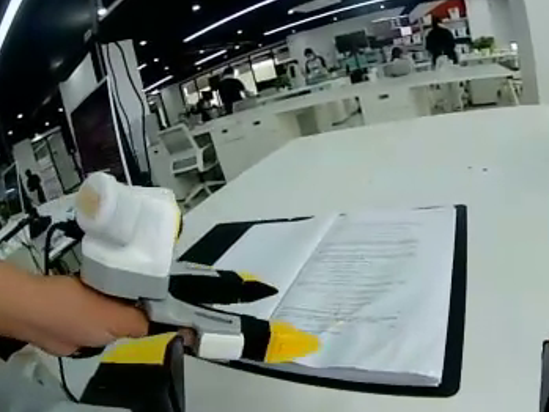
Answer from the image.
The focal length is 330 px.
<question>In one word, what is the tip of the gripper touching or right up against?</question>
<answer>Paper</answer>
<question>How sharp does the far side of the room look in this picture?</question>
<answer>Blurry and low in detail</answer>
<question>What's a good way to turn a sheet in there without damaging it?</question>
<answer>Lift one corner of the sheet gently and turn it slowly so it doesn't crease or tear.</answer>
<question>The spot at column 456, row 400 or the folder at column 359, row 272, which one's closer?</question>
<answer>spot at column 456, row 400</answer>
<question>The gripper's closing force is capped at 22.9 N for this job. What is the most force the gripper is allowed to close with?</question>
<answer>The gripper may close with at most 22.9 N of force.</answer>
